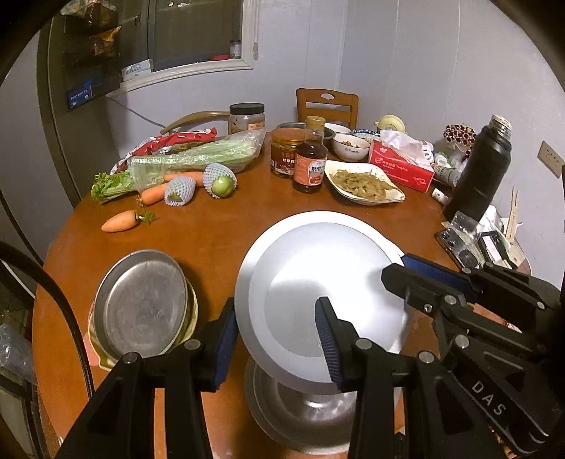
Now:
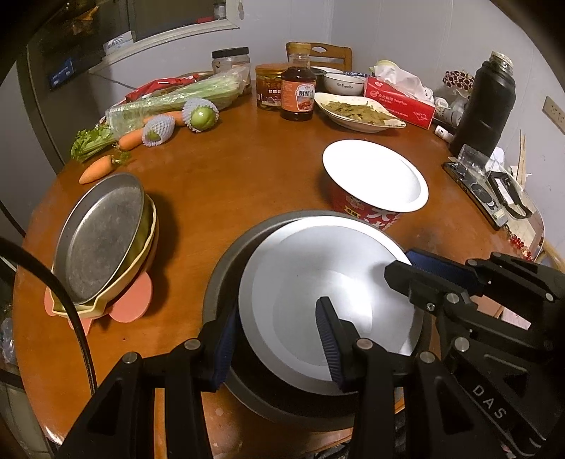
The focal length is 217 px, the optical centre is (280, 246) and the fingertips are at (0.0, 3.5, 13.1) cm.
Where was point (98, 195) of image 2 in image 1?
[132, 262]
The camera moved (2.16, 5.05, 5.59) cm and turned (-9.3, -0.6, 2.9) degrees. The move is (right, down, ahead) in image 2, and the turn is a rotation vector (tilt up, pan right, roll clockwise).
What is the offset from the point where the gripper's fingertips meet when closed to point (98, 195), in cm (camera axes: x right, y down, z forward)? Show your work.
Match in image 1: (132, 262)
Lens distortion: too large to triangulate
Depth by eye: about 17.6 cm
Right of the camera: about -20.6 cm
Down from the camera: about -5.8 cm
From the fingertips = (right, down, depth) - fingertips = (-20.6, -5.8, 17.6) - (0.0, 3.5, 13.1) = (-20.6, -9.3, 4.5) cm
Between the fingers? no
